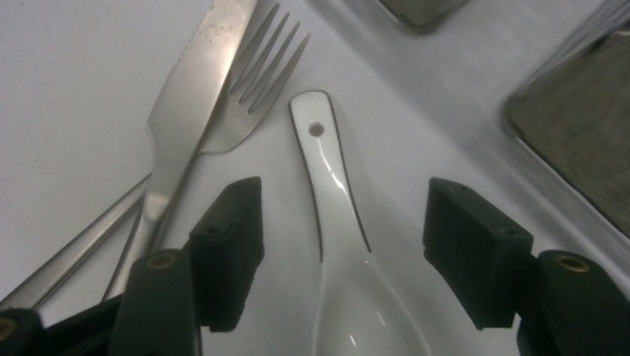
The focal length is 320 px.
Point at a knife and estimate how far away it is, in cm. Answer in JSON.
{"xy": [189, 95], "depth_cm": 12.8}
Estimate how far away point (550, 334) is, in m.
0.053
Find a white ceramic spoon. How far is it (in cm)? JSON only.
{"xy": [366, 327], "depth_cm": 11.6}
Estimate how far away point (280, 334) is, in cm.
12.7
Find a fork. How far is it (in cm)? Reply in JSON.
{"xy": [250, 94], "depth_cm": 13.4}
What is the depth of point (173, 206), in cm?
13.1
